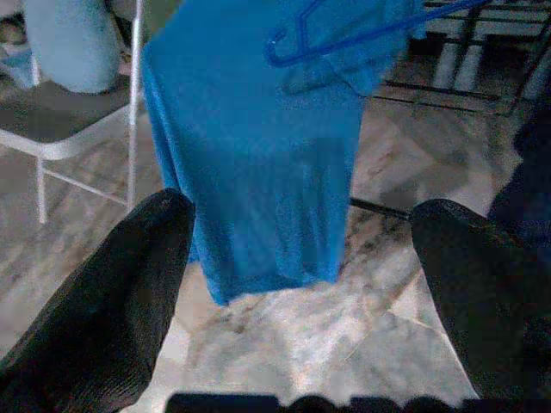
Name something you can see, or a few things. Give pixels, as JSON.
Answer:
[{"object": "shirt", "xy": [259, 164]}]

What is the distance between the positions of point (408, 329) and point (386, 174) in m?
0.51

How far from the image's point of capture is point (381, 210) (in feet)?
3.29

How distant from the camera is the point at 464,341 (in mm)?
76

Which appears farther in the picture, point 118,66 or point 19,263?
point 19,263

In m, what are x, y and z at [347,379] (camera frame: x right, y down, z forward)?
(0.148, 0.370, 0.727)

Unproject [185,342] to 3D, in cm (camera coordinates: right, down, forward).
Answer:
(-21.5, 33.0, 82.1)

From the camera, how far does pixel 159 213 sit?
0.08 m

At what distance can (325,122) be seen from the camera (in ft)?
1.71

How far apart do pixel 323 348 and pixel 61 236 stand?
84.7 centimetres

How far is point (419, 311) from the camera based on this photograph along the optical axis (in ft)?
2.63

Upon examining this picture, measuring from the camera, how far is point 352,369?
739 millimetres

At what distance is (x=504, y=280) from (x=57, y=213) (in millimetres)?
1303

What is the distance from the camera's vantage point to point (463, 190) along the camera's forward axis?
1.01 metres

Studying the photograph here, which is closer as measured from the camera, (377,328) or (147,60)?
(147,60)

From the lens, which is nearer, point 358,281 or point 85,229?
point 358,281

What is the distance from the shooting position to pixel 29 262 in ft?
3.31

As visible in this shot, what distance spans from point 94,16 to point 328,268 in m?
0.77
